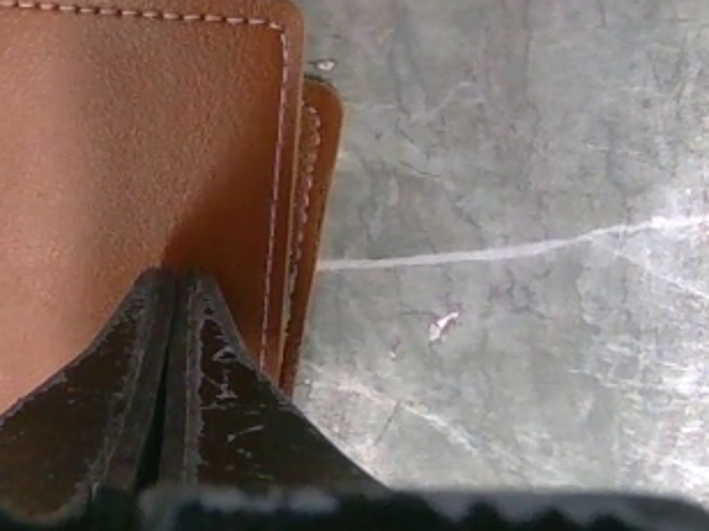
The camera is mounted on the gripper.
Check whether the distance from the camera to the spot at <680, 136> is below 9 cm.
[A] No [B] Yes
[A] No
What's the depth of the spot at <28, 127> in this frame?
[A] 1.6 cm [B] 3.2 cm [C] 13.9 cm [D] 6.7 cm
[C] 13.9 cm
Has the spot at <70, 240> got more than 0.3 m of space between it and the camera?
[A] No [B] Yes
[A] No
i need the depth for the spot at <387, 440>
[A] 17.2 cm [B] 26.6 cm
[A] 17.2 cm
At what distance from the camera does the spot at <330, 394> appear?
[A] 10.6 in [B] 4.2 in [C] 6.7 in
[C] 6.7 in
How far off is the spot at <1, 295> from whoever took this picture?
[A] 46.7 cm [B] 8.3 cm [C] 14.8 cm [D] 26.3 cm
[C] 14.8 cm
